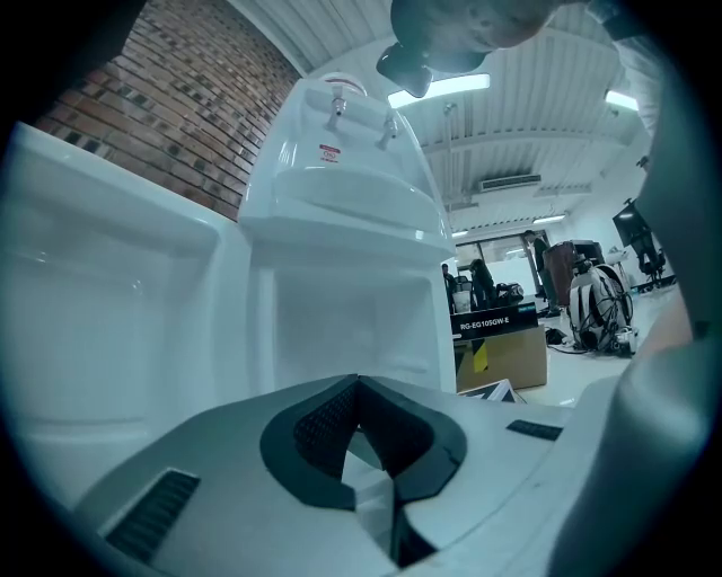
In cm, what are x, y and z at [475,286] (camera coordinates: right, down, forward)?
(196.9, 4.9, 261.8)

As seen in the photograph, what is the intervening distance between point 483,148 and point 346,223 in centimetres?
347.4

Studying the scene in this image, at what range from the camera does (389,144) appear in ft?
0.997

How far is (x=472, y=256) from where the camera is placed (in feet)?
15.374

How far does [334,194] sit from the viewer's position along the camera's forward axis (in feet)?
0.504

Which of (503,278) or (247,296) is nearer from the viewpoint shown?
(247,296)

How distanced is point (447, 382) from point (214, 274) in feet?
1.139

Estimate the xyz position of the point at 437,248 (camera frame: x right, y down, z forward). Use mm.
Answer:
(107, -50, 225)

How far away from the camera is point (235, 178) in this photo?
0.488m

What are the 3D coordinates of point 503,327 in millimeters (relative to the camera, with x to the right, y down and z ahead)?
(422, 129, 410)

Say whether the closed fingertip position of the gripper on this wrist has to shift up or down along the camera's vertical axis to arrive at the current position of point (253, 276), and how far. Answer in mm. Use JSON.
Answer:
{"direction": "up", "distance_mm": 60}

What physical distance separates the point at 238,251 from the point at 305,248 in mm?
69

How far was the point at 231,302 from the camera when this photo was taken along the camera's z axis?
0.122 meters

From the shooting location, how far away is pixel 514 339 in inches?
16.29

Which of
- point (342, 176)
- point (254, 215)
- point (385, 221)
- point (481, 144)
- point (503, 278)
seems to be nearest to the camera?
point (254, 215)

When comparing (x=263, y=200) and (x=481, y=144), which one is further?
(x=481, y=144)

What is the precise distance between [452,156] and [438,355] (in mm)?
3489

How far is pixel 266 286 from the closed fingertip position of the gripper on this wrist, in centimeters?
12.2

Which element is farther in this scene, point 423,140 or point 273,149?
point 423,140

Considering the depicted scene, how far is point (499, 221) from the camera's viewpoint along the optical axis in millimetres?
4040

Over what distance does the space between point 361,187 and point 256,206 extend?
103 millimetres

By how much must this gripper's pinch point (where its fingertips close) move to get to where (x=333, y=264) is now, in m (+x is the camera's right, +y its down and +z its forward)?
(-0.040, -0.076, 0.084)

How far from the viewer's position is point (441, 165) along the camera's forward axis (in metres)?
2.563

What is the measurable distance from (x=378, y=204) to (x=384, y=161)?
18.8cm

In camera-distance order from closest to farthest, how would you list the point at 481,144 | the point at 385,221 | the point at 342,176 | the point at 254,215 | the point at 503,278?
the point at 254,215 < the point at 342,176 < the point at 385,221 < the point at 481,144 < the point at 503,278

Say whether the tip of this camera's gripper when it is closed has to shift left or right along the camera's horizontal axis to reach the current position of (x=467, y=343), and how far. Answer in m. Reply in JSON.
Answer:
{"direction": "right", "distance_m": 0.317}

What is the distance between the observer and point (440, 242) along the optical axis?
0.744ft
